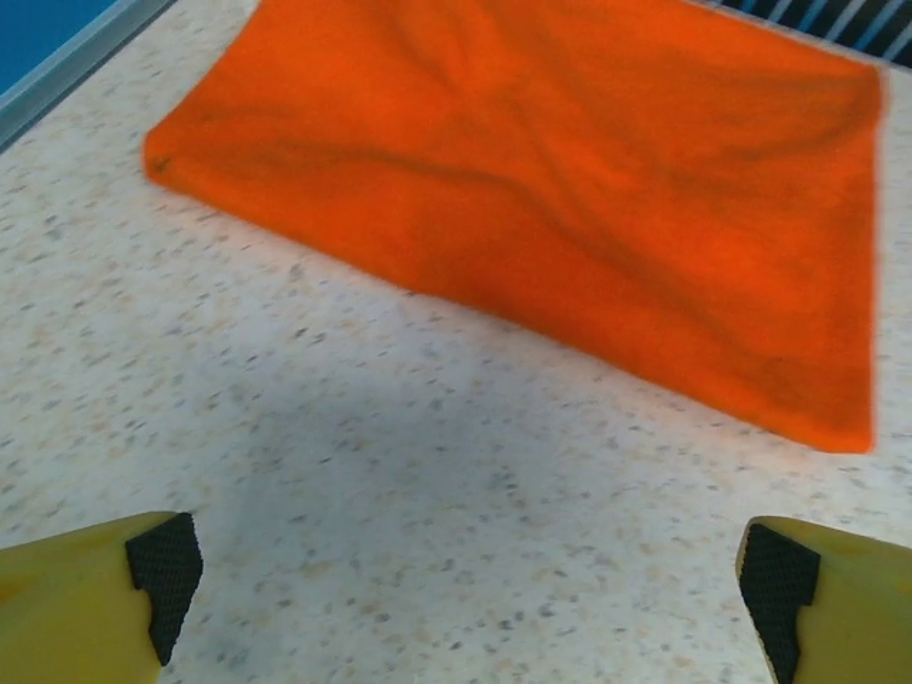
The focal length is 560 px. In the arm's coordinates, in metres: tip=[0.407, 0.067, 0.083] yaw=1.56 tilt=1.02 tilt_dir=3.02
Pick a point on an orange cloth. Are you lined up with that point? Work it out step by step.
Orange cloth: pixel (631, 178)
Where the gripper would land if lowered vertically: (421, 593)
Gap right in the image ≈ 0.078 m
Gap up in the image ≈ 0.156 m
Image right, in the arm's axes = (cos(yaw), sin(yaw)) = (cos(1.56), sin(1.56)) = (0.011, 1.000)
Image up, in the arm's axes = (-sin(yaw), cos(yaw)) = (-1.000, 0.011)
Move = gap right × image right + gap up × image up = 0.078 × (0.011, 1.000) + 0.156 × (-1.000, 0.011) = (-0.155, 0.080) m
New position = tip + move = (0.407, 0.067) + (-0.155, 0.080) = (0.252, 0.147) m
Length of the move = √((-0.155)² + 0.080²) = 0.174 m
Lined up (within 0.02 m)? 0.174 ≥ 0.02, so no
